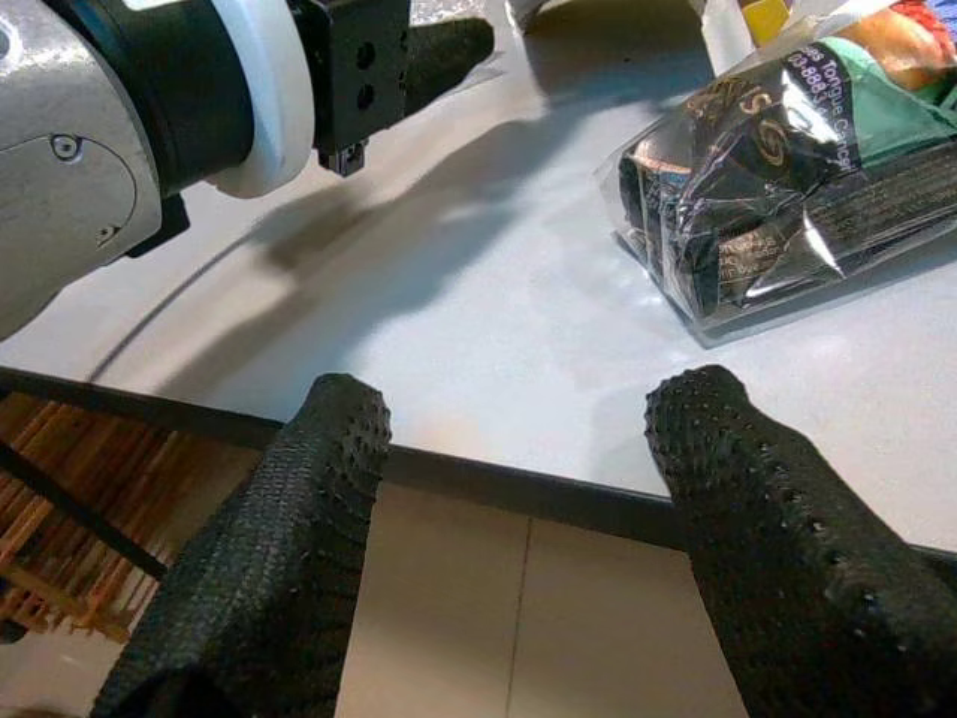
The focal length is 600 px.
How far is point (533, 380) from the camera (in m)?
0.151
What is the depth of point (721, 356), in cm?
13.7
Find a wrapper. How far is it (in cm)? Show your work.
Position in the image: (802, 171)
Edge pixels: (760, 64), (848, 275)
Size in the image = sqrt((848 - 760)**2 + (275 - 64)**2) = 229 px
Actual size ~ 4.8 cm
Depth = focal length * actual size / size in the image = 600 * 4.8 / 229 = 12.6 cm
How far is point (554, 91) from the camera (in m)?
0.250
